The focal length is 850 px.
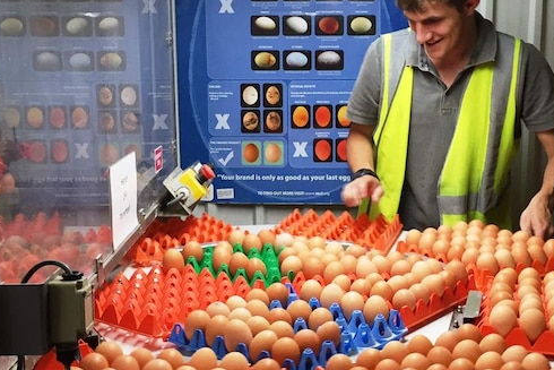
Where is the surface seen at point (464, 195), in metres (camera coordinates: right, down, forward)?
(0.75, 0.04, 3.37)

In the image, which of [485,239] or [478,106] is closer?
[485,239]

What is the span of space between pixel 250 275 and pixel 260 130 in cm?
147

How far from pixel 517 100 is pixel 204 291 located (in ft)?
5.52

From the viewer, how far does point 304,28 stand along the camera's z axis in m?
3.75

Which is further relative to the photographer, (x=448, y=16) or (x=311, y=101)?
(x=311, y=101)

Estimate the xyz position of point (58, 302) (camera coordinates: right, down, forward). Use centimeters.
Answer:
(-34, 18, 134)

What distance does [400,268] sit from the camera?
7.73ft

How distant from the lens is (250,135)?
3.86m

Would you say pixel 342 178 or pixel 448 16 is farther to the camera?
pixel 342 178

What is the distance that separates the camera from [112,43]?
2497 mm

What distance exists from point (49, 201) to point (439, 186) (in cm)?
190

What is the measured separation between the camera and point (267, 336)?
73.2 inches

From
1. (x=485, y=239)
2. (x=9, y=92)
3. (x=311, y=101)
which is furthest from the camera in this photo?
(x=311, y=101)

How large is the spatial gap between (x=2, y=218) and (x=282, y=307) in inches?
30.8

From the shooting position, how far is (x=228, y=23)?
3.75 m

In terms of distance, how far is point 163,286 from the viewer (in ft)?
7.58

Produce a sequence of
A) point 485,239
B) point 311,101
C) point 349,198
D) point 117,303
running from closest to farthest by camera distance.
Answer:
point 117,303 < point 485,239 < point 349,198 < point 311,101

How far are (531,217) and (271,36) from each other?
1432mm

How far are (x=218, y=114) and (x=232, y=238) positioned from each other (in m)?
1.12

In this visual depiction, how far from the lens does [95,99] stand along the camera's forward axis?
2301mm

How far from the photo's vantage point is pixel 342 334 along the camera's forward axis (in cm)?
198

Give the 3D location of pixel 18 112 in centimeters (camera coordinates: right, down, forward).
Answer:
(-51, -14, 169)
